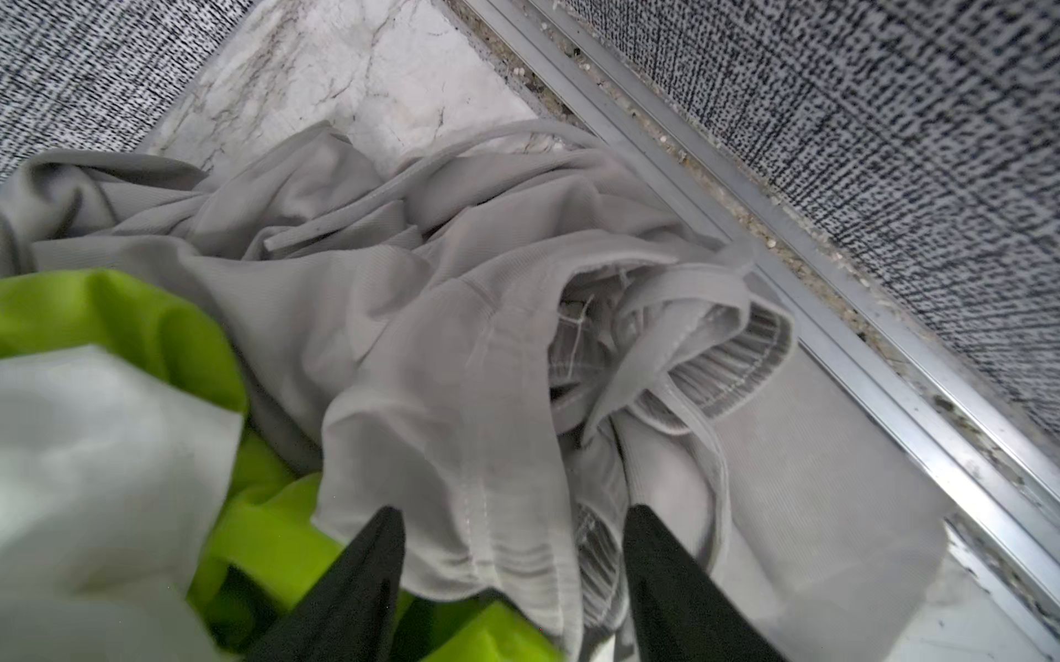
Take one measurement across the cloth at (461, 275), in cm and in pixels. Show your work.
Actual size ≈ 17.3 cm
Opposite edges: (323, 468), (568, 126)
Apparent size = √((568 − 323)² + (468 − 126)²) = 421 px
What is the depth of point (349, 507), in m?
0.106
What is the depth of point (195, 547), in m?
0.100
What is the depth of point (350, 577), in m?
0.069
